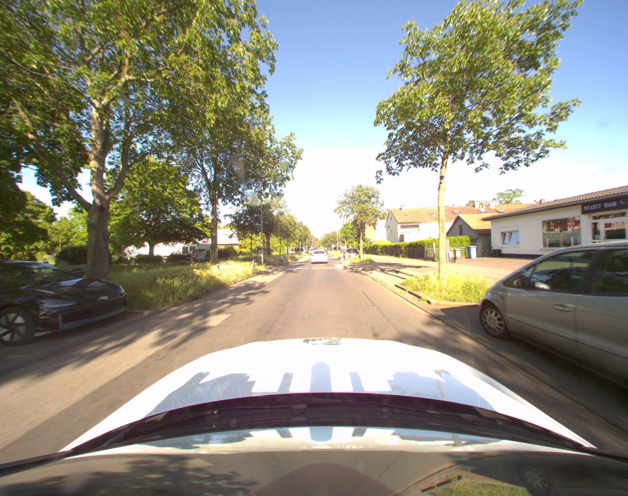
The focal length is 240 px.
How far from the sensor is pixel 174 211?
2473 centimetres

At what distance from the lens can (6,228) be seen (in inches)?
486

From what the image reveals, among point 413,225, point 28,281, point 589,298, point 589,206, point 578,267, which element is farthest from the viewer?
point 413,225

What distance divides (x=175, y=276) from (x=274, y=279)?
4922 millimetres

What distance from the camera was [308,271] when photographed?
53.0 feet

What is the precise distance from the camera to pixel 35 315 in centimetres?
441

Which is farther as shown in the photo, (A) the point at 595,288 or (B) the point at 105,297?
(B) the point at 105,297

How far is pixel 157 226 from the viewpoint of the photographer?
24.0m

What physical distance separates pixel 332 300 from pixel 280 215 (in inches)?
1160

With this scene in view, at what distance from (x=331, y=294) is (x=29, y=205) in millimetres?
14089

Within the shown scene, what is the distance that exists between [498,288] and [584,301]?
139 centimetres

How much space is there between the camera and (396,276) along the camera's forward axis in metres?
12.3

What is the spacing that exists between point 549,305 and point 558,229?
64.4ft

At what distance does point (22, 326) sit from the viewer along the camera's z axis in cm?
444

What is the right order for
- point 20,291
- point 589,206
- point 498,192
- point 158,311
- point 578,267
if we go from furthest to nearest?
point 498,192, point 589,206, point 158,311, point 20,291, point 578,267

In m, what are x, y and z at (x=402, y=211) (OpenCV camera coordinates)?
(17.75, -7.19, 47.36)

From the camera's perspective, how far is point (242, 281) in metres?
12.9

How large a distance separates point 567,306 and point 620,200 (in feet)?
49.0

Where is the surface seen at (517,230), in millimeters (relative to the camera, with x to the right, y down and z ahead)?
(15306, -1325, 17539)

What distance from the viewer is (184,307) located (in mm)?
6936

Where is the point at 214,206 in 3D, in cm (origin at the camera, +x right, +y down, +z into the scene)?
(-679, -281, 1644)

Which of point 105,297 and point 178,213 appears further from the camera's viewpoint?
point 178,213
